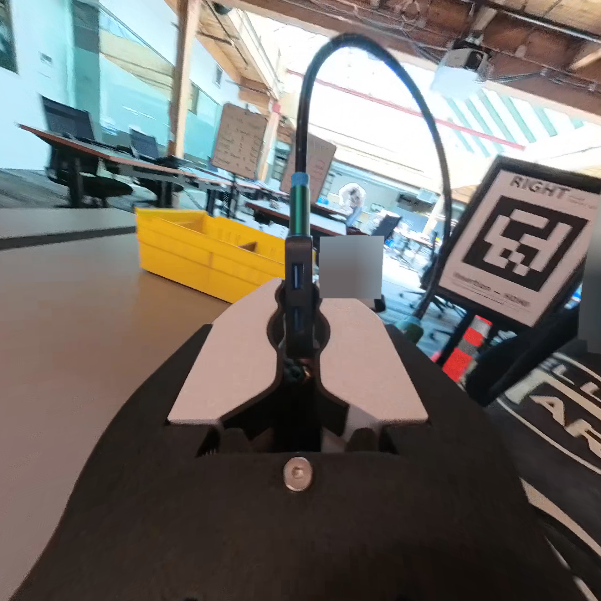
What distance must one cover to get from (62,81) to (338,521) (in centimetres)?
642.1

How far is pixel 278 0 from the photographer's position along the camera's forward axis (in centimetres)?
324.4

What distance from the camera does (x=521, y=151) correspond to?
15.229ft

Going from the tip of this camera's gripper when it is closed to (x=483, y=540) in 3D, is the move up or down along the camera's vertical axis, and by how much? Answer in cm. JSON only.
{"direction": "down", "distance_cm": 4.9}

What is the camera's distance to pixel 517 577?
3.8cm

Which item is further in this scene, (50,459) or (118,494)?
(50,459)

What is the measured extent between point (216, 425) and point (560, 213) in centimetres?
69.8

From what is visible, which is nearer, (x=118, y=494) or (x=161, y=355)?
(x=118, y=494)

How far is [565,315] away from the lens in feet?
0.803

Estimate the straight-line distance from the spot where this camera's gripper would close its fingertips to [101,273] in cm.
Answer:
41.4

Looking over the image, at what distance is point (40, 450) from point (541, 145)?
258.67 inches

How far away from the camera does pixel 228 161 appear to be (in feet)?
4.659

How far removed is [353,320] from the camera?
0.316ft

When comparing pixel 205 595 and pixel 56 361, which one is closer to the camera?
pixel 205 595

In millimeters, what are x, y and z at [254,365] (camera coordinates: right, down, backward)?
(-14, 20, -78)

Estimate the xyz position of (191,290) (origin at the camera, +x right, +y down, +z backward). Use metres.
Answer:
(-0.192, -0.017, -0.442)

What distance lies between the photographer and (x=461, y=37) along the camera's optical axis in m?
3.076

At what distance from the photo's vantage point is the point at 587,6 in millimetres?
2578

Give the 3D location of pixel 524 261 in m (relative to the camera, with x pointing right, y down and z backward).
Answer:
(0.454, -0.078, -0.511)

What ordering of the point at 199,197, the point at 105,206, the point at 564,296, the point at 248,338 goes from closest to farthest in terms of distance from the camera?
the point at 248,338 → the point at 564,296 → the point at 105,206 → the point at 199,197

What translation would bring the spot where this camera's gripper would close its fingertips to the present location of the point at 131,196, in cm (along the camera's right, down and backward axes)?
(-275.8, -169.1, -397.6)

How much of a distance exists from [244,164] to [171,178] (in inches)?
62.91

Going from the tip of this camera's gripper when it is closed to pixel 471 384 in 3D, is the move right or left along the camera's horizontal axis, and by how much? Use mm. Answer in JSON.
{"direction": "right", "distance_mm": 219}

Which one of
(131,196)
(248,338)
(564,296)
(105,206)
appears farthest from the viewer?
(131,196)

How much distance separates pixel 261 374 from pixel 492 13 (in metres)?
4.423

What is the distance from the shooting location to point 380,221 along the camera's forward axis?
2358 mm
